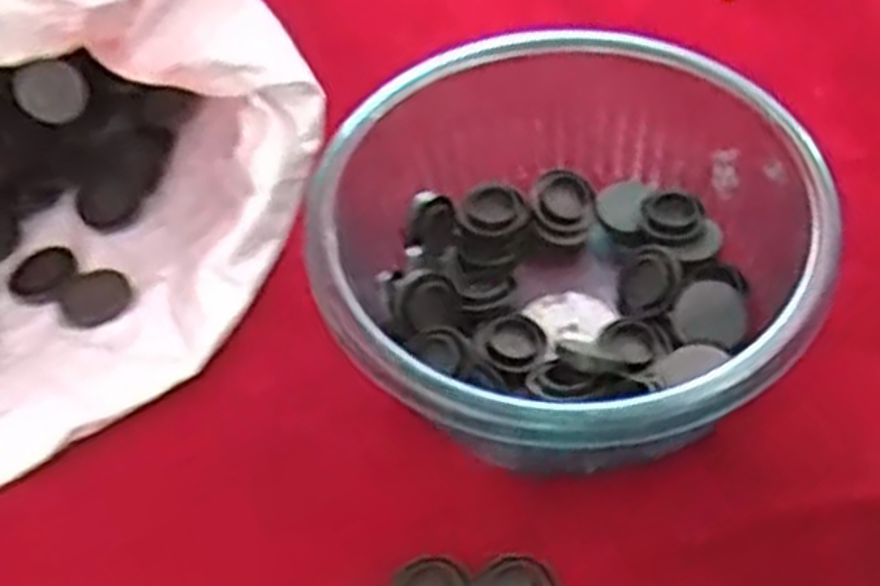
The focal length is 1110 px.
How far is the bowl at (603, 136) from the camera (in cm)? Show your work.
Edge pixels: (306, 249), (840, 249)
Actual size: about 23.1 cm
Apparent size = 840 - 306 = 534 px
Depth = focal length * actual size / apparent size = 1110 * 23.1 / 534 = 48.0 cm
